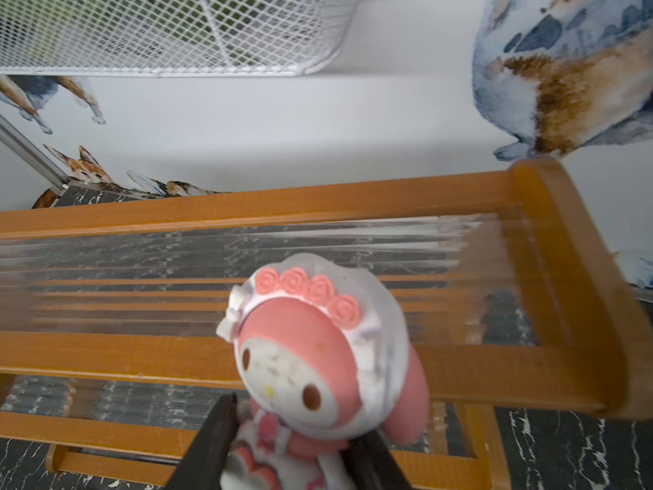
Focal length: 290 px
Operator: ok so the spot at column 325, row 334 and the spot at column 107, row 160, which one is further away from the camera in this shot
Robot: The spot at column 107, row 160.
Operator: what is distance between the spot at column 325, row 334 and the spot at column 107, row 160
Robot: 27.7 inches.
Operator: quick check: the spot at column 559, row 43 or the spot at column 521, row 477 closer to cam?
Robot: The spot at column 559, row 43.
